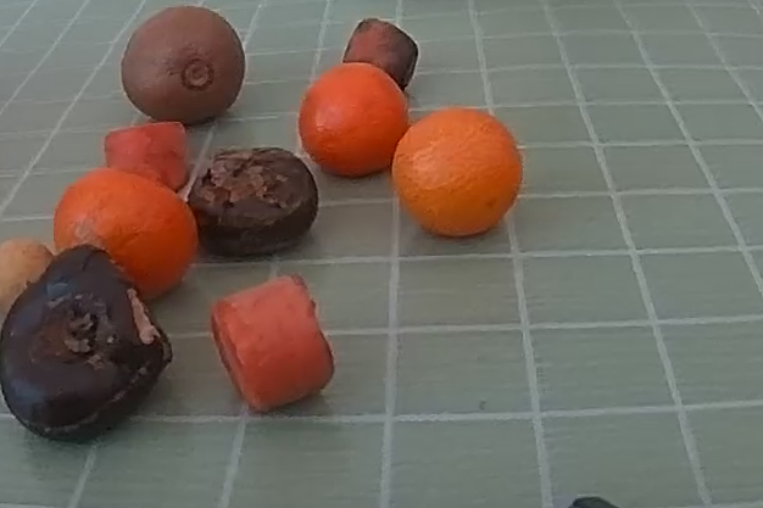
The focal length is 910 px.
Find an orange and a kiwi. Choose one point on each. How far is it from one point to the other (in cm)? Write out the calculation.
Orange: at (460, 168), depth ~ 25.3 cm
Kiwi: at (182, 68), depth ~ 33.0 cm
Difference across the image ~ 9.9 cm
Depth difference = 33.0 - 25.3 = 7.7 cm
Straight-line distance = sqrt(difference across the image**2 + depth difference**2) = sqrt(9.9**2 + 7.7**2) = 12.5 cm
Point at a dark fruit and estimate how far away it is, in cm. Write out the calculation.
Position in the image: (81, 349)
Opposite edges: (15, 417), (134, 290)
Span in pixels = sqrt((134 - 15)**2 + (417 - 290)**2) = 174 px
Actual span ~ 4.4 cm
Depth = focal length * actual span / span in pixels = 910 * 4.4 / 174 = 23.0 cm
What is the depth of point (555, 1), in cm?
41.6
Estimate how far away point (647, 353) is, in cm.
22.2
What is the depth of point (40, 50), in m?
0.456
